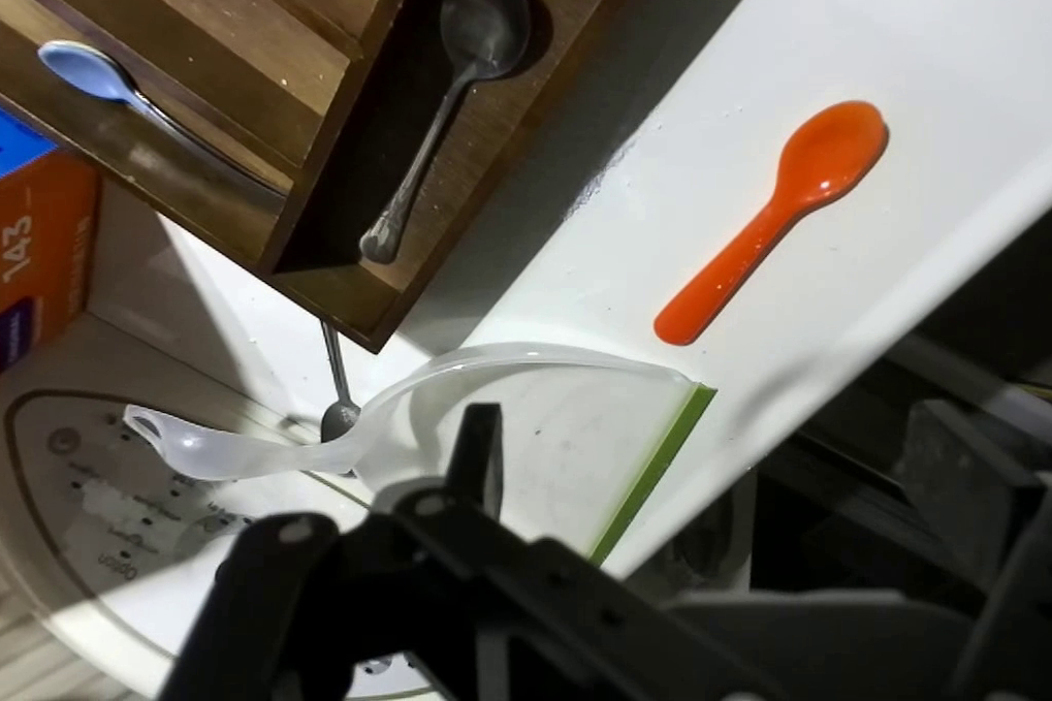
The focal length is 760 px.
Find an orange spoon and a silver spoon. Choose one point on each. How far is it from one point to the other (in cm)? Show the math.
Orange spoon: at (837, 141), depth ≈ 32.0 cm
Silver spoon: at (484, 5), depth ≈ 30.6 cm
Difference in the image plane ≈ 15.6 cm
Depth difference = 32.0 − 30.6 = 1.4 cm
Straight-line distance = √(difference in the image plane² + depth difference²) = √(15.6² + 1.4²) = 15.7 cm
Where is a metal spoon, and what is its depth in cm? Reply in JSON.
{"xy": [338, 408], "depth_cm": 51.3}
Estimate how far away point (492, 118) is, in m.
0.354
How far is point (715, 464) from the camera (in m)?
0.447
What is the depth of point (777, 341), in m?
0.390
